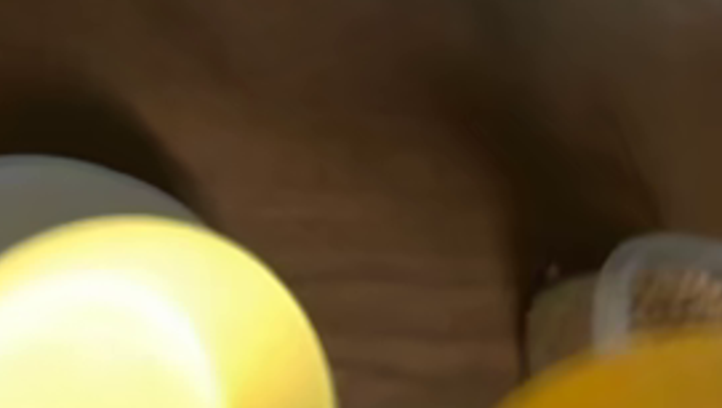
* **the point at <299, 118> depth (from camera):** 38.2 centimetres.
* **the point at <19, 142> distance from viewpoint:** 30.5 centimetres.
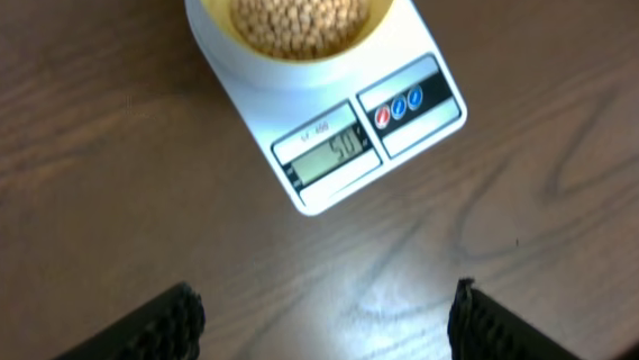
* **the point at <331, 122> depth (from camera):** 26.7 centimetres.
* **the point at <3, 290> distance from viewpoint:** 27.7 centimetres.
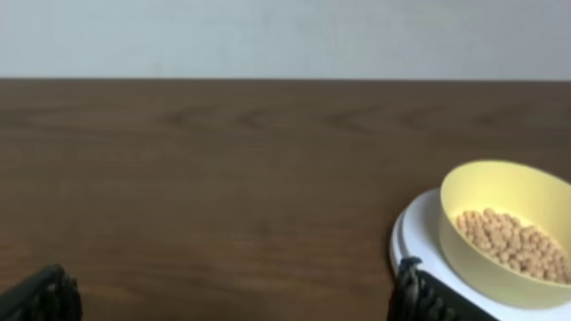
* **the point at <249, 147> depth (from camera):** 51.0 centimetres.
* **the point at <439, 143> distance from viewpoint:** 55.2 centimetres.
